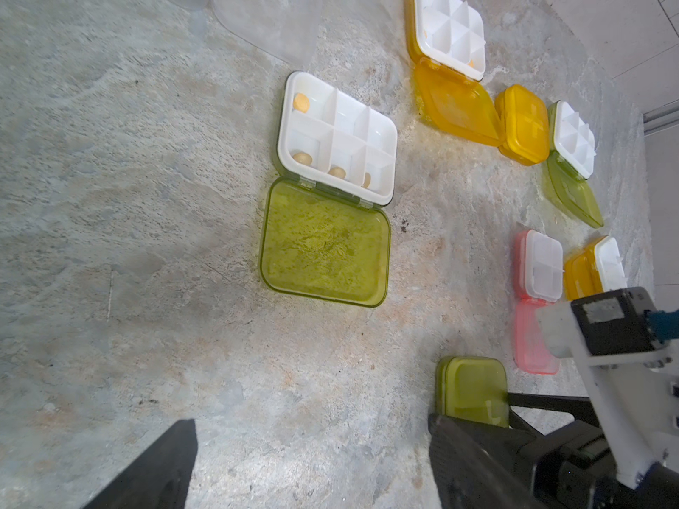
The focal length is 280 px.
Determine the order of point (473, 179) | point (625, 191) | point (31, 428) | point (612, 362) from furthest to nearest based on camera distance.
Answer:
point (625, 191) → point (473, 179) → point (612, 362) → point (31, 428)

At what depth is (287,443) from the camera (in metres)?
0.162

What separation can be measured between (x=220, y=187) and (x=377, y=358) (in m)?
0.150

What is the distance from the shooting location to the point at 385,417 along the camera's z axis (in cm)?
20.1

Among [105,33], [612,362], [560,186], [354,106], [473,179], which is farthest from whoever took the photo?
[560,186]

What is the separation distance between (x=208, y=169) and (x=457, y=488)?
171mm

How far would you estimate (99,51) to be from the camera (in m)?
0.137

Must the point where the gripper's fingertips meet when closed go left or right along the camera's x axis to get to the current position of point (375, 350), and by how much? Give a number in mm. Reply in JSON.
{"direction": "right", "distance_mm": 34}

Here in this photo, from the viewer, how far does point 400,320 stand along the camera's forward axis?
0.221 meters

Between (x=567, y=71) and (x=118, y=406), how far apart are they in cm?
62.2

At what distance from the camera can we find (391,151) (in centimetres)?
22.4

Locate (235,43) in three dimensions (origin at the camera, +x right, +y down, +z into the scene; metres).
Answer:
(-0.066, -0.124, 0.179)

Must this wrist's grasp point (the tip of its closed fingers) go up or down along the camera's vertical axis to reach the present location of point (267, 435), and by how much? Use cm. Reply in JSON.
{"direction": "down", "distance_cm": 4.3}

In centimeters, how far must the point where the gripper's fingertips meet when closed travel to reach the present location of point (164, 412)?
8.9

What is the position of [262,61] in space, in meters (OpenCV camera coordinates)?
(-0.052, -0.118, 0.188)

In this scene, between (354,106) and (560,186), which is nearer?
(354,106)

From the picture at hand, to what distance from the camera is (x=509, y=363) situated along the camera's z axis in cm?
28.9

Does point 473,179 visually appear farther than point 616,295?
Yes

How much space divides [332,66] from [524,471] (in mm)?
275

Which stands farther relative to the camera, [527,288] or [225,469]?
[527,288]

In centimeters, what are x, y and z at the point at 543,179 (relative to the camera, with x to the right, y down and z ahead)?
(24.3, -8.3, 37.4)

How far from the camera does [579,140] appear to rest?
1.315 ft

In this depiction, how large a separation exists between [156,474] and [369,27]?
0.977 feet

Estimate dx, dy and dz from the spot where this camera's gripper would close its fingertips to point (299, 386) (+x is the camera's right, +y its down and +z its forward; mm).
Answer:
(-16, 22, 78)

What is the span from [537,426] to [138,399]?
0.356 meters

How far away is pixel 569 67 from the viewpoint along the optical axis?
0.458 m

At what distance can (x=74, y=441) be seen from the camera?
111 millimetres
